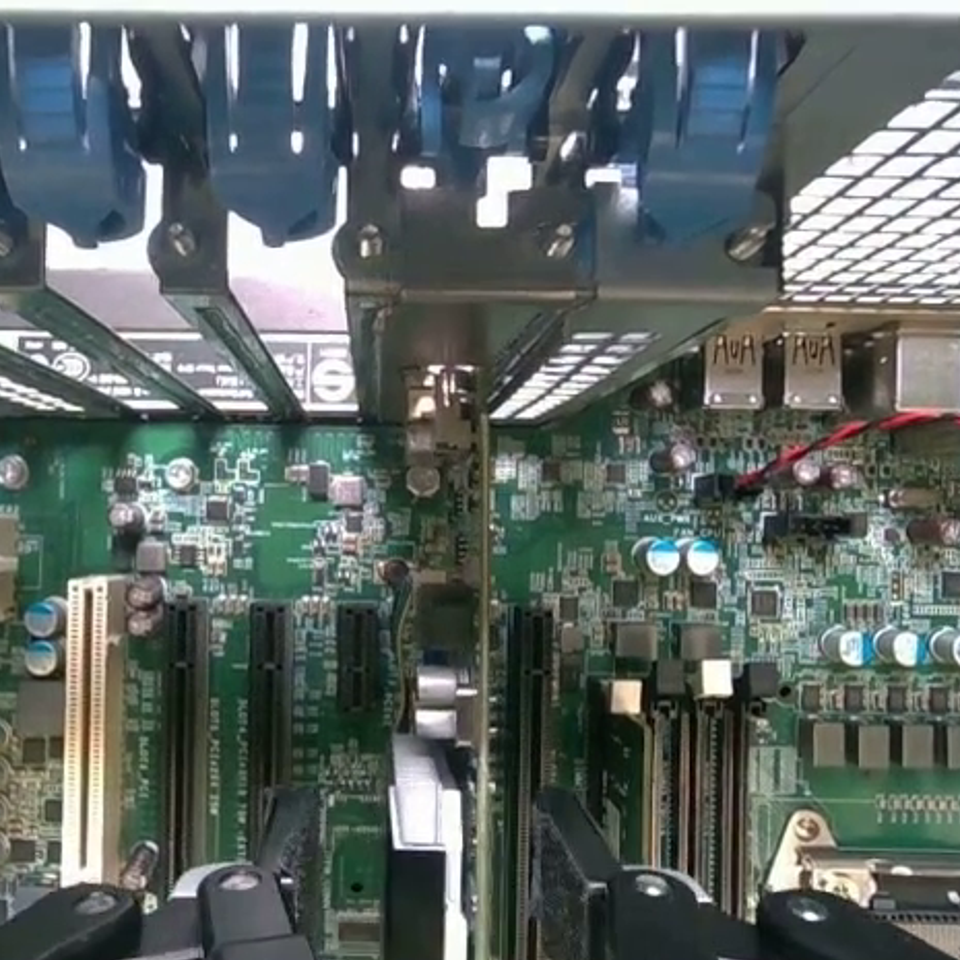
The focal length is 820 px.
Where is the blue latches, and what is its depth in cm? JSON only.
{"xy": [261, 124], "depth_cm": 7.4}
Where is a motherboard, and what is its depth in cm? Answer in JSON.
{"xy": [283, 537], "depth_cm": 19.9}
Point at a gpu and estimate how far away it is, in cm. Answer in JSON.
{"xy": [422, 868], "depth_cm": 12.4}
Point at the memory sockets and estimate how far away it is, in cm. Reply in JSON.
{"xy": [696, 762], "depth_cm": 19.1}
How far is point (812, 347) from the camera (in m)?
0.18
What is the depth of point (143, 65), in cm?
7.7
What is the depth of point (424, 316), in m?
0.10
